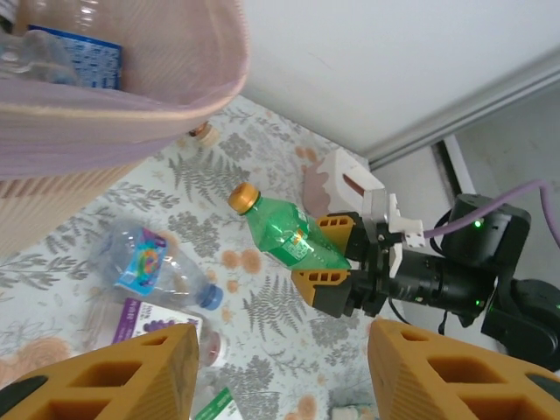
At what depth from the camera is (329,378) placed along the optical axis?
1.879ft

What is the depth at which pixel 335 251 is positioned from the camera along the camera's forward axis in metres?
0.384

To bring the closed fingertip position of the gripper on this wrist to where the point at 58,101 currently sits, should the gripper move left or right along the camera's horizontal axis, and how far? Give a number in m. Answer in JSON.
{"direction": "left", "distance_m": 0.067}

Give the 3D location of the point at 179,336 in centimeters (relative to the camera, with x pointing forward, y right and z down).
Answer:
(8.2, -2.3, 3.0)

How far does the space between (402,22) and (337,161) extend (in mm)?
277

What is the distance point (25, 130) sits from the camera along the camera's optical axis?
0.102m

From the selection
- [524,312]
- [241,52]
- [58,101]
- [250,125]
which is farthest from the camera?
[250,125]

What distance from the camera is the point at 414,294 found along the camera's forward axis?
0.358 m

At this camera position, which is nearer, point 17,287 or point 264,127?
point 17,287

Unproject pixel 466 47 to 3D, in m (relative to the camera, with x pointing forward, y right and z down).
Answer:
(0.702, 0.392, -0.335)

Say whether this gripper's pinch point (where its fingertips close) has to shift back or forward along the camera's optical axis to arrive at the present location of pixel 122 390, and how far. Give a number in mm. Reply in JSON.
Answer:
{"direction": "back", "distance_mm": 34}

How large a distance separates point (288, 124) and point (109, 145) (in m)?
0.640

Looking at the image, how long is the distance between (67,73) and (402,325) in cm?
19.0

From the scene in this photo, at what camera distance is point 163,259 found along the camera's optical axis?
38.5cm

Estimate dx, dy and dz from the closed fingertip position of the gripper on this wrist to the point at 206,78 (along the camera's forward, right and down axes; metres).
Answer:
(0.102, -0.042, -0.110)

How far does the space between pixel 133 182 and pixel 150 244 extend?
111 millimetres

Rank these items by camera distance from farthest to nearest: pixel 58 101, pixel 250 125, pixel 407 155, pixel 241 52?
pixel 407 155, pixel 250 125, pixel 241 52, pixel 58 101

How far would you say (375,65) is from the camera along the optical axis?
0.717 m

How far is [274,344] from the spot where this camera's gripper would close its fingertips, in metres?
0.454

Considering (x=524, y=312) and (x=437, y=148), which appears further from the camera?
(x=437, y=148)

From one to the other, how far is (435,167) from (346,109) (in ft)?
1.073

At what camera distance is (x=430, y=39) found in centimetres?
67.0

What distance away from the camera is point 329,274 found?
354 millimetres

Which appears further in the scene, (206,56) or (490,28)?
(490,28)

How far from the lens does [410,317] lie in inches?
36.94

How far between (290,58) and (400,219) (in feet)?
1.554

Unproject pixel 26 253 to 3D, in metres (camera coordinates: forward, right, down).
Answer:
(0.336, -0.246, 0.043)
